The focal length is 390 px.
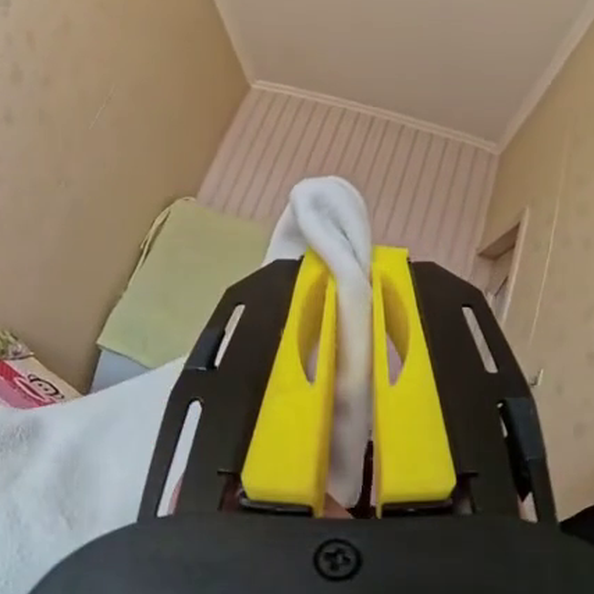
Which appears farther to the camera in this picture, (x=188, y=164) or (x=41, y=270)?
(x=188, y=164)

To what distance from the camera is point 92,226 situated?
2129 mm

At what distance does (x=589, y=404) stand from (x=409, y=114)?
266.0cm

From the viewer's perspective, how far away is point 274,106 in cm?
309.5

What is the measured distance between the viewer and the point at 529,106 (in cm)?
221.2

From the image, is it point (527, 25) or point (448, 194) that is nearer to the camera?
point (527, 25)

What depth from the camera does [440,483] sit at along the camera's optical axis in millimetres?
64

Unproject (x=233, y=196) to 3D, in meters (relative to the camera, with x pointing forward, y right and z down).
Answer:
(3.030, -0.514, -0.773)

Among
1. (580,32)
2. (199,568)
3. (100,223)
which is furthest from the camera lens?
(100,223)

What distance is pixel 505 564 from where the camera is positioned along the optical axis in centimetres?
4.6

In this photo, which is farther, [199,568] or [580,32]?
[580,32]

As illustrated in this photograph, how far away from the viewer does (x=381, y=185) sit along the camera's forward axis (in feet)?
9.652

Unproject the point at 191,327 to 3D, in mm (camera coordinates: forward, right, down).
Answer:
(2492, -674, 200)

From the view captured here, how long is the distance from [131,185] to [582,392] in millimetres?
2539

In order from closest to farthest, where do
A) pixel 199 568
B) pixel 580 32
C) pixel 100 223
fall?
1. pixel 199 568
2. pixel 580 32
3. pixel 100 223

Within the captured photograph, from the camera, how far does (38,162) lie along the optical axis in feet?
5.214

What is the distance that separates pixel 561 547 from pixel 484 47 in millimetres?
2581

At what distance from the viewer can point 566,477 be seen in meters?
0.956

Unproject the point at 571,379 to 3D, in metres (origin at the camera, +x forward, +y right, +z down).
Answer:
(1.123, 0.918, 0.304)

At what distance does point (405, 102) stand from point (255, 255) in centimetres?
165.2

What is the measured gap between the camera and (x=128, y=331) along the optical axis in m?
2.506

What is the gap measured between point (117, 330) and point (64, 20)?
1843mm

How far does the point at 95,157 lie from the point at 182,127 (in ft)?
2.634
